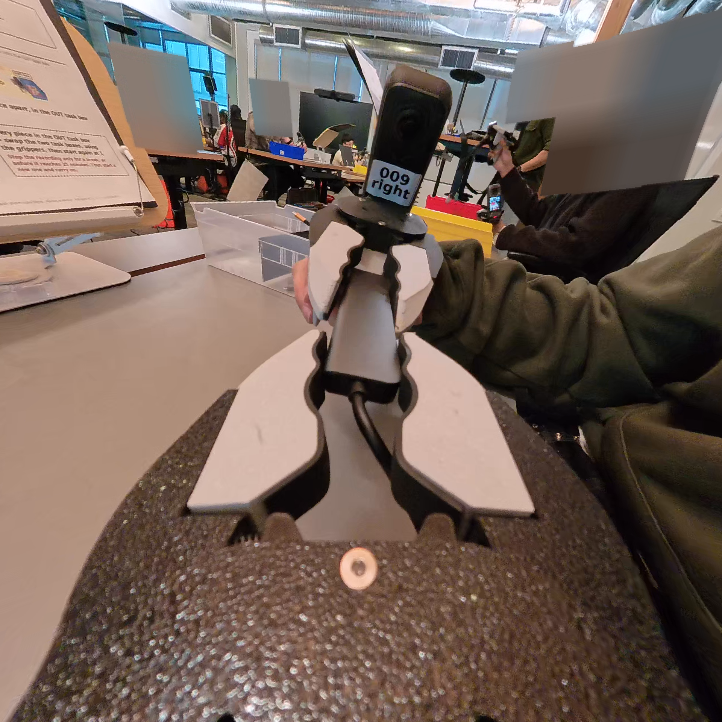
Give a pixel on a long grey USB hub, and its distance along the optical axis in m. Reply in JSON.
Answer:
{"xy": [363, 312], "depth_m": 0.138}

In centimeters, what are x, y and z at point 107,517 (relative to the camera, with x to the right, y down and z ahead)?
(-15.8, 9.7, 18.8)

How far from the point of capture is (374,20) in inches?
186.86

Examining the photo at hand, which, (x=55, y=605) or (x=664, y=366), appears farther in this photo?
(x=664, y=366)

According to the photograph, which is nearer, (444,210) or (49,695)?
(49,695)

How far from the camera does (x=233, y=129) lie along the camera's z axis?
335.7 centimetres

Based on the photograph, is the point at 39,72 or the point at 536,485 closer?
the point at 536,485

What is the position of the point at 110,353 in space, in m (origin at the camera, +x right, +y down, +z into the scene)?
(-0.260, -0.008, 0.314)

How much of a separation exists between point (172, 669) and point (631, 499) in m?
0.337

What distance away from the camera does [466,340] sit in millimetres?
336

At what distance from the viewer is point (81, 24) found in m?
4.778

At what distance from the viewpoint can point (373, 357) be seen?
0.366 feet

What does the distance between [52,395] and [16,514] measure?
0.115 meters

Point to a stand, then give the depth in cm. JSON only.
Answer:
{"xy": [58, 137], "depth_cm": 33.9}

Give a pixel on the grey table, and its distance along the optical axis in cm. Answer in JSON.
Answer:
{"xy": [117, 371], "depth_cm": 29.4}

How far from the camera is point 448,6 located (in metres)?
4.170

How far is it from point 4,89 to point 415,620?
0.545 meters

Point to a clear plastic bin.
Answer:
(242,238)

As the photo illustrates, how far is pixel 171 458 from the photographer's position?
0.071m

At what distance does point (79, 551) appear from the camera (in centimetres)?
17.1

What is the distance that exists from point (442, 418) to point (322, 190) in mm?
4554
